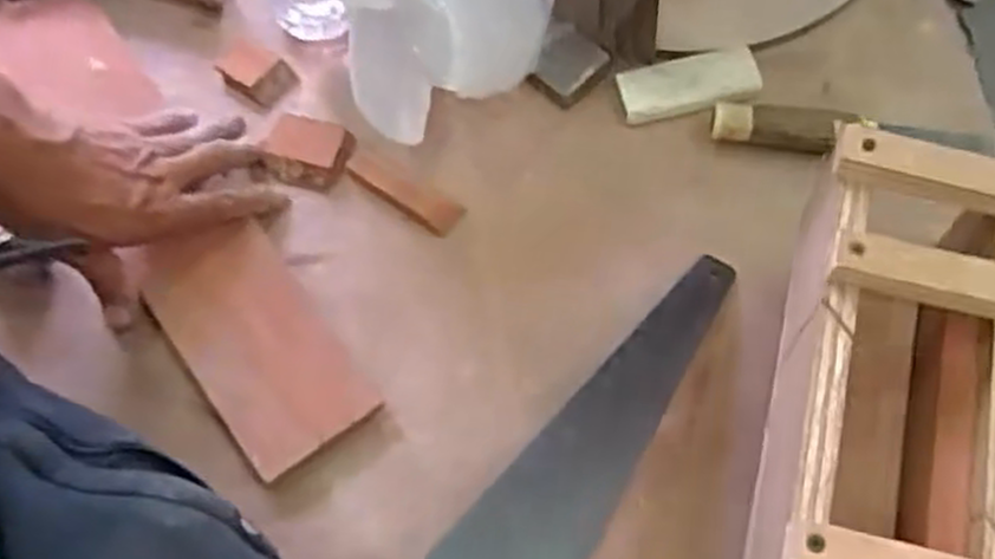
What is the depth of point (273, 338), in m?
0.581
